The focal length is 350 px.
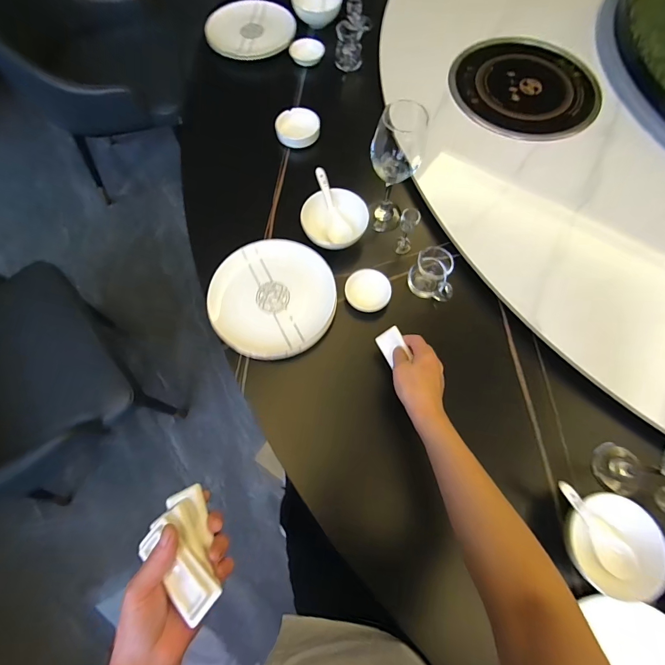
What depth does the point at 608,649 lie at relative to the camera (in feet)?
1.404

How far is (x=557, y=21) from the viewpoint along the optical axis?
0.804 m

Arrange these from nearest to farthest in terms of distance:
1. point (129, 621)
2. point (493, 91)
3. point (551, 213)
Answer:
point (129, 621), point (551, 213), point (493, 91)

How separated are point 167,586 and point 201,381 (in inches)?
41.14

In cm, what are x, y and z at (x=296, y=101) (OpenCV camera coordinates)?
(-7.7, -49.5, 75.3)

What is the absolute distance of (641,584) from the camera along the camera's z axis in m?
0.426

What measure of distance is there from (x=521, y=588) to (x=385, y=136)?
21.41 inches

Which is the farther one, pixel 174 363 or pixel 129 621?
pixel 174 363

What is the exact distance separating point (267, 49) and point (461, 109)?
45.1cm

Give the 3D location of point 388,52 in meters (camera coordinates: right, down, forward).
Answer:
(0.124, -0.618, 0.774)

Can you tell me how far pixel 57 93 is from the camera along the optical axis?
1.550 meters

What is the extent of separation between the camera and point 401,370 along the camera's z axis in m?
0.439

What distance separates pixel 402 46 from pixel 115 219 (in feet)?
4.487

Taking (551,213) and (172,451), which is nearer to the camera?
(551,213)

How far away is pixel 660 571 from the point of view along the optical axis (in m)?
0.420

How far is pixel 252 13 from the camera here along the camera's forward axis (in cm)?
83.4

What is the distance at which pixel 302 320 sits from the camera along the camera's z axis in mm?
556

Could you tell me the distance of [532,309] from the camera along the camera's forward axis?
55.1cm

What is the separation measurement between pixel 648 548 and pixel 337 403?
1.826ft

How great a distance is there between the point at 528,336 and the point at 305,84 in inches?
28.33

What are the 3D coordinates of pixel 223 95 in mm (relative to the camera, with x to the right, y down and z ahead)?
(-206, -451, 666)

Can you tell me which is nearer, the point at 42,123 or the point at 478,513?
the point at 478,513

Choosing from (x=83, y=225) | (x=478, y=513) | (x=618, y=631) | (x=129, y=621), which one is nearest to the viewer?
(x=129, y=621)
